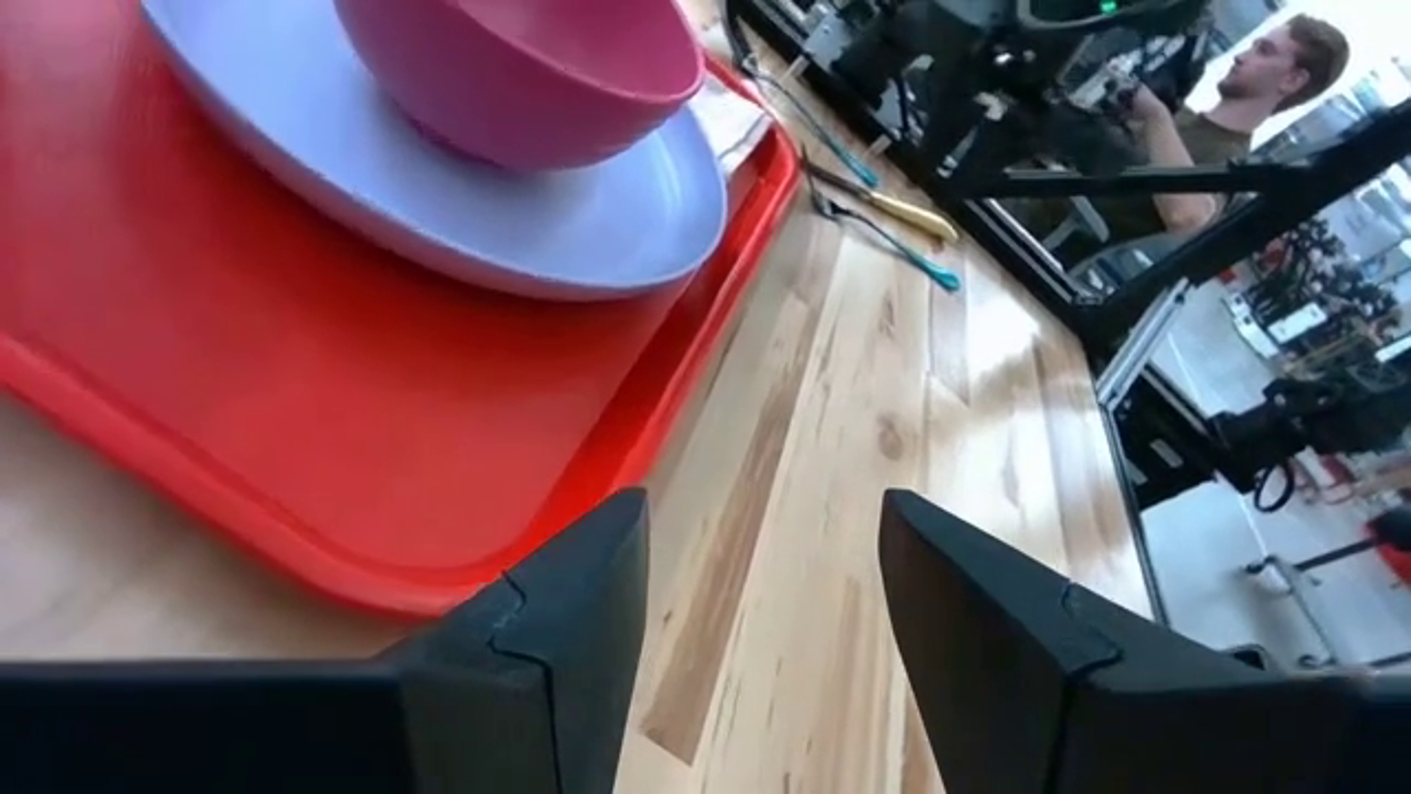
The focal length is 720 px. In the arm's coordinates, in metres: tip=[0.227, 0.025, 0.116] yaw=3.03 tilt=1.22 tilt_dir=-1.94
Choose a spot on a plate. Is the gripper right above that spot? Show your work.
Plate: at (596, 232)
Where the gripper would land: (471, 762)
Gap right in the image ≈ -0.004 m
Gap up in the image ≈ 0.217 m
Image right, in the arm's axes = (cos(yaw), sin(yaw)) = (cos(3.03), sin(3.03)) = (-0.994, 0.111)
Image up, in the arm's axes = (-sin(yaw), cos(yaw)) = (-0.111, -0.994)
Move = gap right × image right + gap up × image up = -0.004 × (-0.994, 0.111) + 0.217 × (-0.111, -0.994) = (-0.020, -0.216) m
New position = tip + move = (0.227, 0.025) + (-0.020, -0.216) = (0.207, -0.191) m
Distance to move = √((-0.020)² + (-0.216)²) = 0.217 m
Lined up (within 0.02 m)? 0.217 ≥ 0.02, so no
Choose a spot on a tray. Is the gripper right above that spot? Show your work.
Tray: at (389, 417)
Where the gripper would land: (471, 762)
Gap right in the image ≈ -0.051 m
Gap up in the image ≈ 0.087 m
Image right, in the arm's axes = (cos(yaw), sin(yaw)) = (cos(3.03), sin(3.03)) = (-0.994, 0.111)
Image up, in the arm's axes = (-sin(yaw), cos(yaw)) = (-0.111, -0.994)
Move = gap right × image right + gap up × image up = -0.051 × (-0.994, 0.111) + 0.087 × (-0.111, -0.994) = (0.041, -0.092) m
New position = tip + move = (0.227, 0.025) + (0.041, -0.092) = (0.268, -0.067) m
Distance to move = √(0.041² + (-0.092)²) = 0.101 m
Lined up (within 0.02 m)? 0.101 ≥ 0.02, so no
